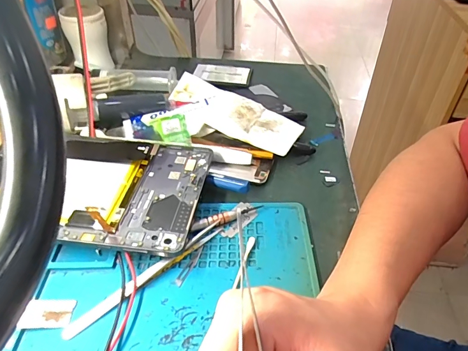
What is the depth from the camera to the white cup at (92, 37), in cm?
48.6
